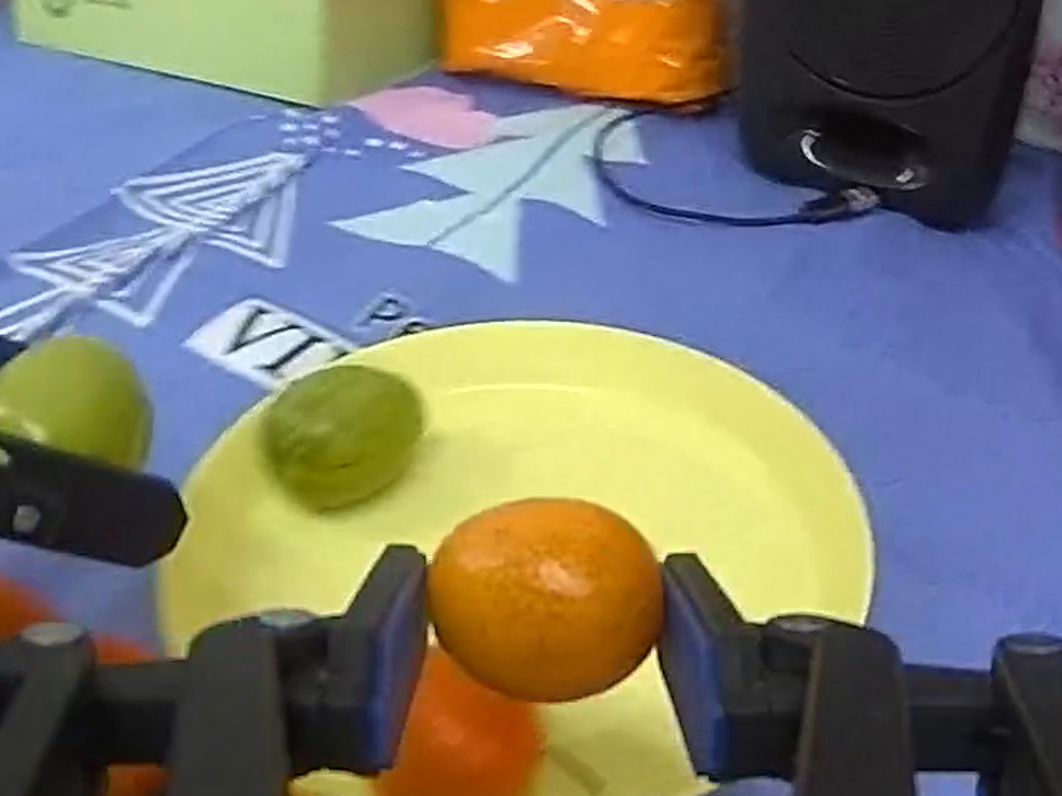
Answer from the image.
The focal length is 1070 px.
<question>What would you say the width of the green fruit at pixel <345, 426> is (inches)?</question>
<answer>1.8</answer>
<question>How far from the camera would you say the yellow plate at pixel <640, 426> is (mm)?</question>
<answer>325</answer>
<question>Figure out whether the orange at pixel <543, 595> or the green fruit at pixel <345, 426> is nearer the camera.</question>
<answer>orange</answer>
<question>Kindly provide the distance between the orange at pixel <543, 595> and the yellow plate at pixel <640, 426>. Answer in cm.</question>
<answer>20.5</answer>
